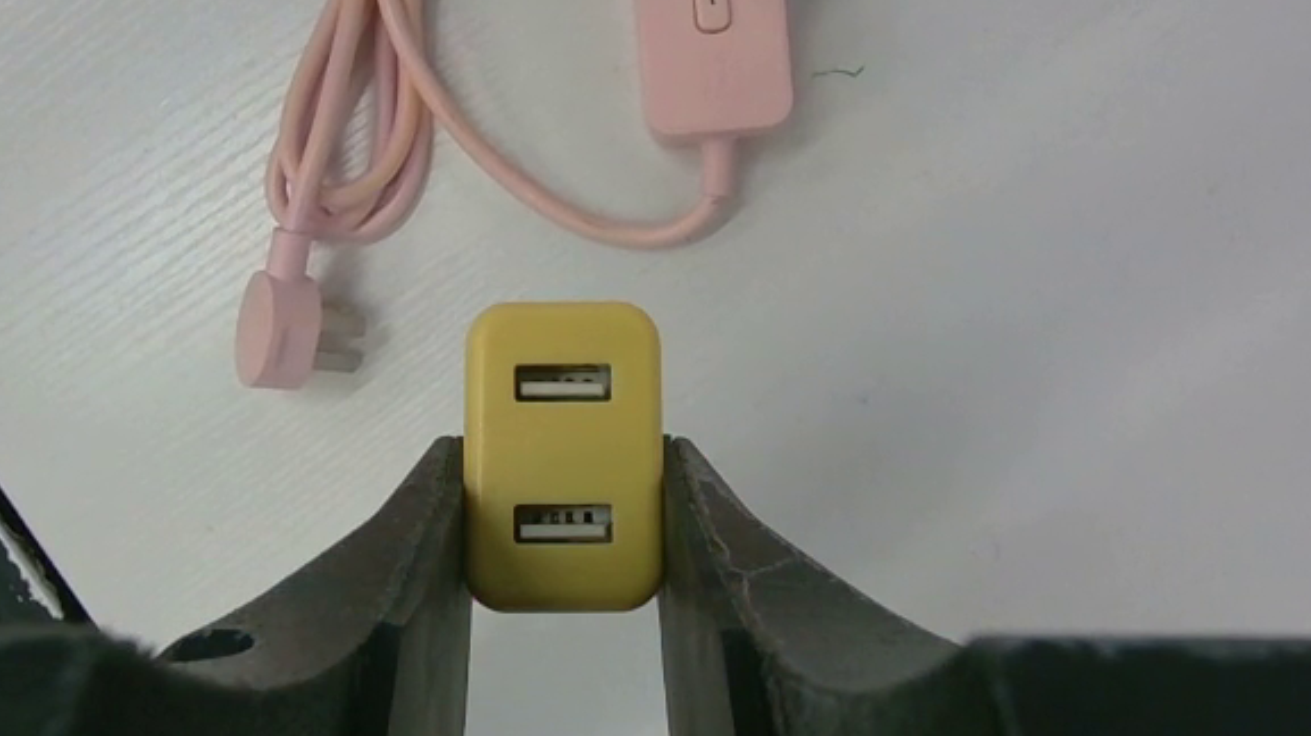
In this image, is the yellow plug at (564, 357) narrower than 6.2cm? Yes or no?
Yes.
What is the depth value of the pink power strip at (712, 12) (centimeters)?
28.7cm or so.
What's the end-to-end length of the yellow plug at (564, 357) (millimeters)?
Somewhere around 39mm.
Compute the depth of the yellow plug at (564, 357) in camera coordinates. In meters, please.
Depth: 0.126m.
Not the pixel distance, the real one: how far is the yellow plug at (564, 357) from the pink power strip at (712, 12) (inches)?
Somewhere around 7.6in.
